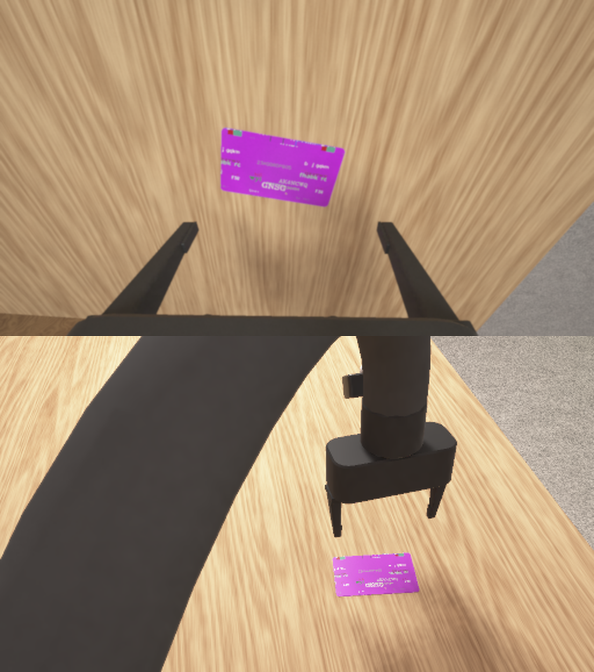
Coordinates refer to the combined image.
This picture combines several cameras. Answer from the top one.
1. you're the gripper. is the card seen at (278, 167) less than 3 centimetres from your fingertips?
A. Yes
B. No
B
